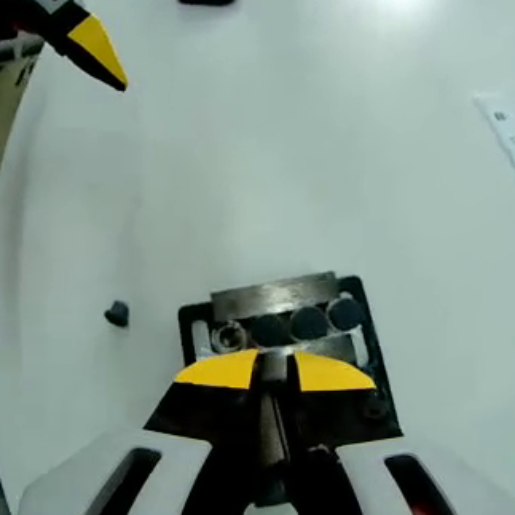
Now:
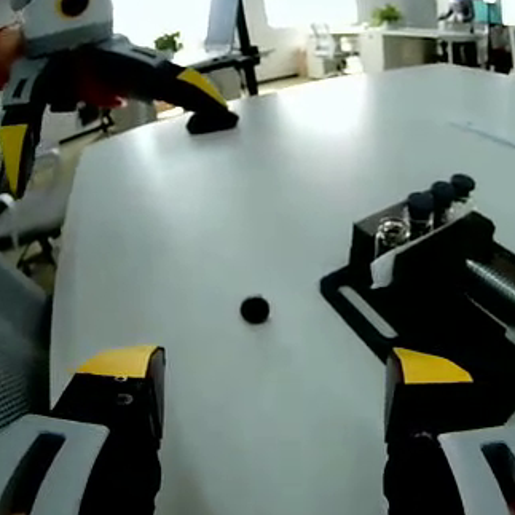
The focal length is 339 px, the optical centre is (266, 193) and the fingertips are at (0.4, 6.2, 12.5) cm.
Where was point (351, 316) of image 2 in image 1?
[188, 352]
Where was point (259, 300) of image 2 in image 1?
[124, 306]
